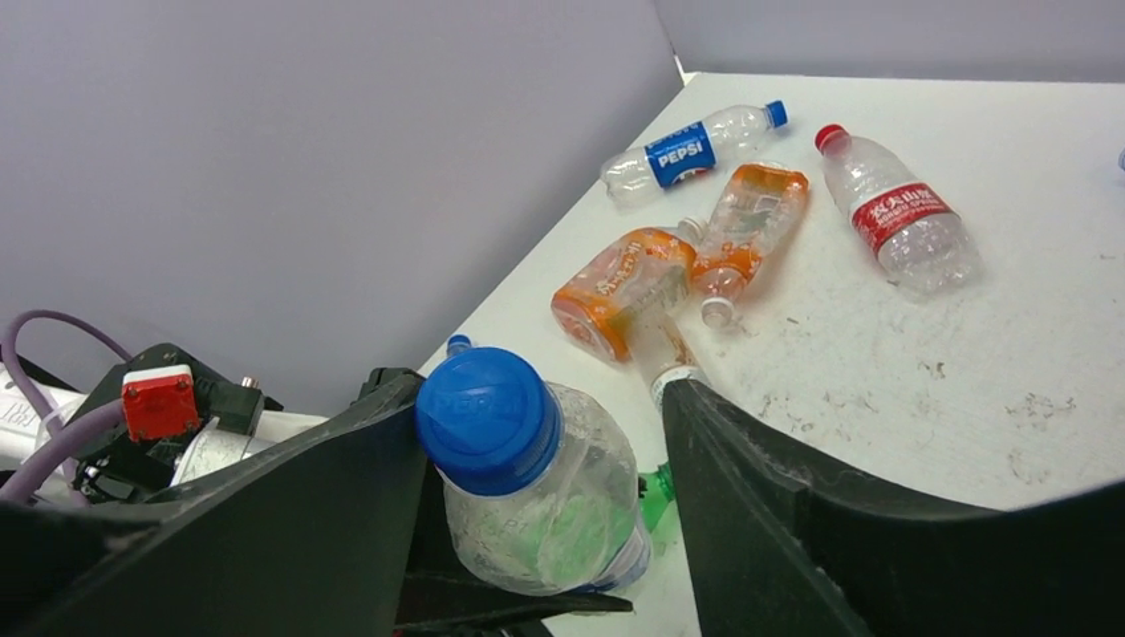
(1) Sweeping your eyes across the image from right to left, which do you reach first, the white cap near [717, 305] or the blue cap near [486, 408]?
Solution: the white cap
(2) Which direction, right or left as seen in the image, should the blue cap near [486, 408] be nudged to get it closer to the white cap near [717, 305]?
Solution: right
